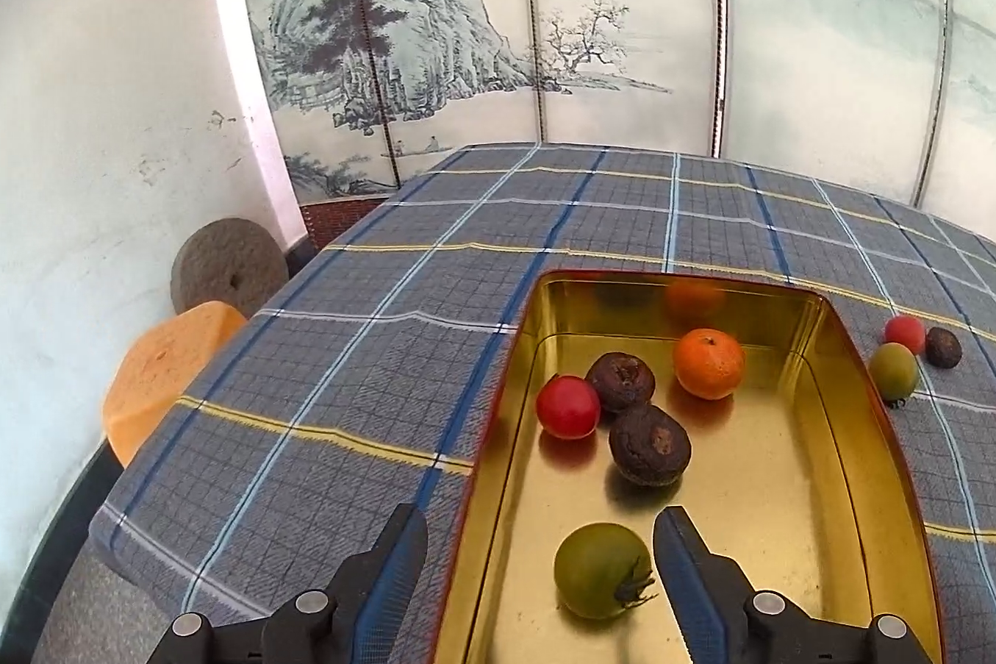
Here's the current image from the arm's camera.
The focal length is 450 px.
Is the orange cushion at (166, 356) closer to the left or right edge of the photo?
left
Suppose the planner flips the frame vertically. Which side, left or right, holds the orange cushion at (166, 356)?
left
